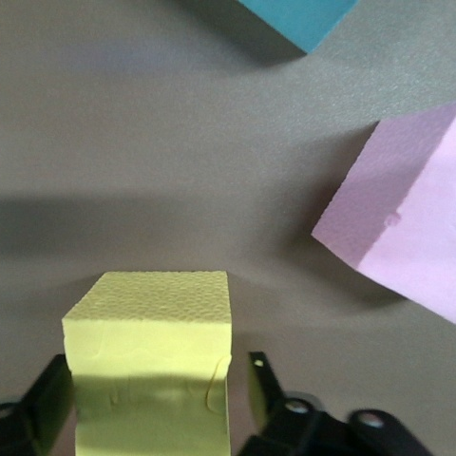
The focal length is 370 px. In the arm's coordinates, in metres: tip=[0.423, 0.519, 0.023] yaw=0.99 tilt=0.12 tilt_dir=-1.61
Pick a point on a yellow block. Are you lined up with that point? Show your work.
Yellow block: pixel (149, 351)
Going straight down, the gripper lands at: (161, 363)
Error right in the picture ~ 0.002 m
Error up in the picture ~ 0.025 m
Picture right, in the arm's axes = (cos(yaw), sin(yaw)) = (cos(0.99), sin(0.99)) = (0.549, 0.836)
Picture up, in the arm's axes = (-sin(yaw), cos(yaw)) = (-0.836, 0.549)
Move = error right * picture right + error up * picture up = 0.002 * (0.549, 0.836) + 0.025 * (-0.836, 0.549) = (-0.020, 0.015) m
New position = tip + move = (0.423, 0.519) + (-0.020, 0.015) = (0.403, 0.534) m
Distance to move = sqrt((-0.020)**2 + 0.015**2) = 0.025 m
Lined up (within 0.02 m)? 0.025 >= 0.02, so no
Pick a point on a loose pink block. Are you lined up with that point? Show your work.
Loose pink block: pixel (421, 237)
Going straight down, the gripper lands at: (161, 363)
Error right in the picture ~ 0.088 m
Error up in the picture ~ 0.065 m
Picture right, in the arm's axes = (cos(yaw), sin(yaw)) = (cos(0.99), sin(0.99)) = (0.549, 0.836)
Picture up, in the arm's axes = (-sin(yaw), cos(yaw)) = (-0.836, 0.549)
Move = error right * picture right + error up * picture up = 0.088 * (0.549, 0.836) + 0.065 * (-0.836, 0.549) = (-0.006, 0.109) m
New position = tip + move = (0.423, 0.519) + (-0.006, 0.109) = (0.417, 0.628) m
Distance to move = sqrt((-0.006)**2 + 0.109**2) = 0.109 m
Lined up (within 0.02 m)? 0.109 >= 0.02, so no
